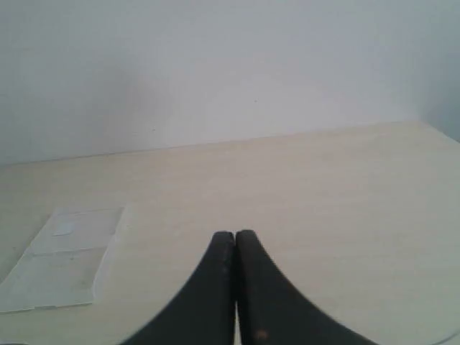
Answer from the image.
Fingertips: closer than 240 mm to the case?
nope
